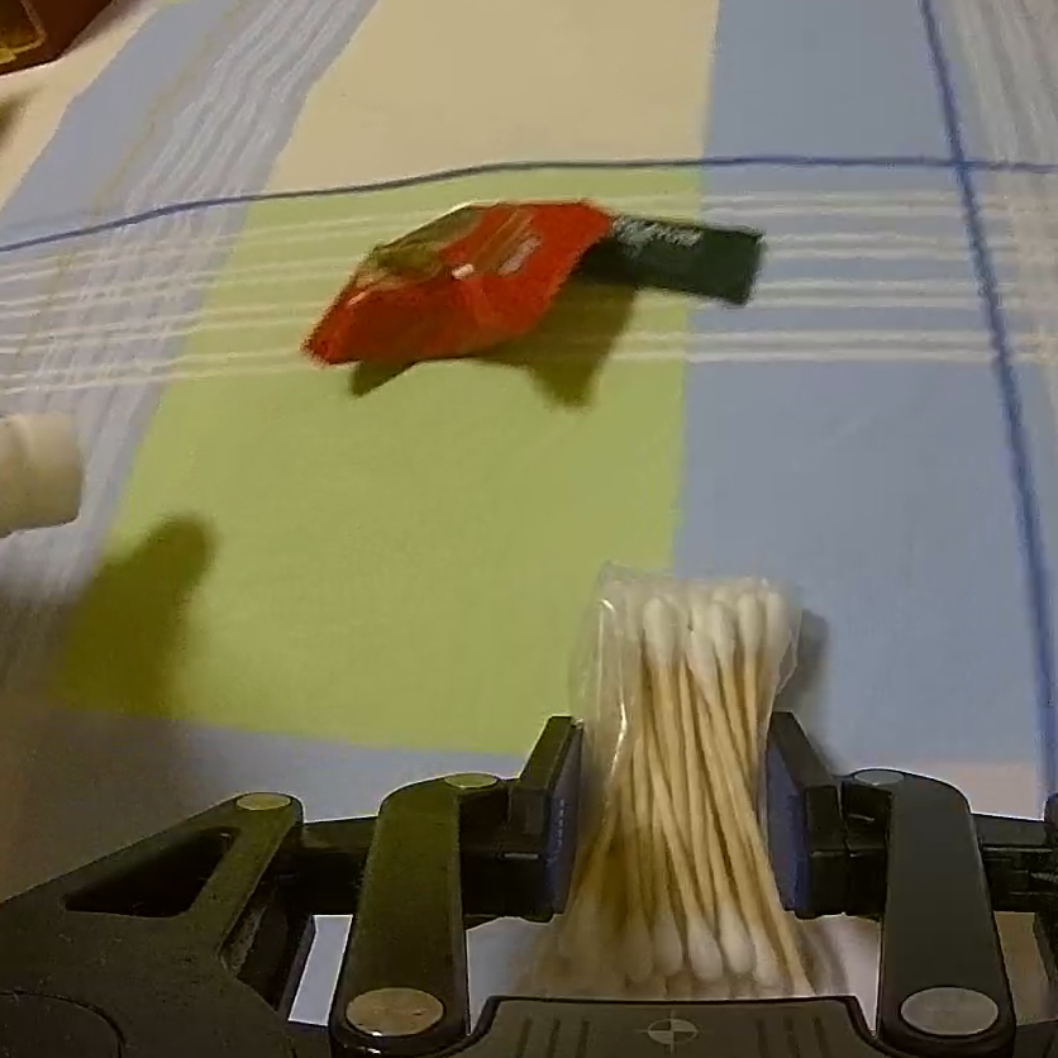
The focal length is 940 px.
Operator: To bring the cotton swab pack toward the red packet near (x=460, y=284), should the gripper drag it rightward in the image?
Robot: no
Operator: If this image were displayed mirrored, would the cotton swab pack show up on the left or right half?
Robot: left
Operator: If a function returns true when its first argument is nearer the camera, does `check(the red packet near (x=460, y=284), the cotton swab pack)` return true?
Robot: no
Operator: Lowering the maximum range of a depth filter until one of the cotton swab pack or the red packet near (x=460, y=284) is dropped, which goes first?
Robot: the red packet
